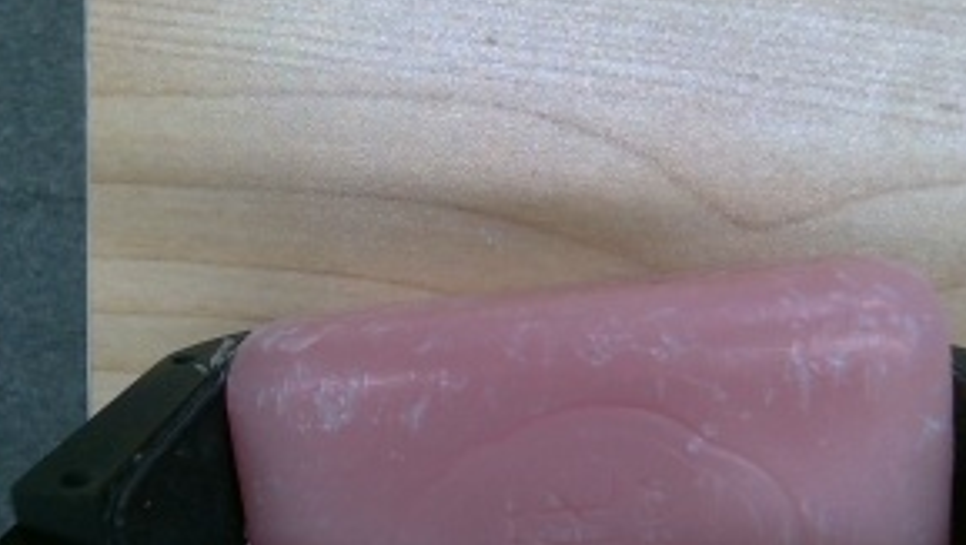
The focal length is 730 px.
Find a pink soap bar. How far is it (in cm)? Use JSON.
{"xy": [599, 486], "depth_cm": 7.2}
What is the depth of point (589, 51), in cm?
9.3
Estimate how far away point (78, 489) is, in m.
0.064
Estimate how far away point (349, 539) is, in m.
0.075
